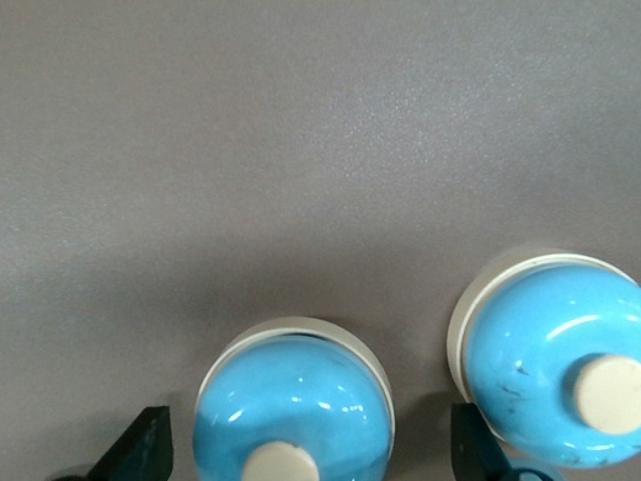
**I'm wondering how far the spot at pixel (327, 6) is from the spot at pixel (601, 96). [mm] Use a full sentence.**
Between the spot at pixel (601, 96) and the spot at pixel (327, 6), the distance is 90 millimetres.

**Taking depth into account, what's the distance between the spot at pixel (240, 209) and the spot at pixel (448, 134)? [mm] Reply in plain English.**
Straight-line distance, the spot at pixel (240, 209) to the spot at pixel (448, 134): 71 millimetres.

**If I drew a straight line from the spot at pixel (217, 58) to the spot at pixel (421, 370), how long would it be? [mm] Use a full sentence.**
Taking depth into account, the spot at pixel (217, 58) and the spot at pixel (421, 370) are 121 millimetres apart.

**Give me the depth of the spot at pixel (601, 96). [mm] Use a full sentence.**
The distance between the lens and the spot at pixel (601, 96) is 145 millimetres.

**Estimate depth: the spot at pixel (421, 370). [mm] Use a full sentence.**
The camera sees the spot at pixel (421, 370) at a depth of 156 millimetres.

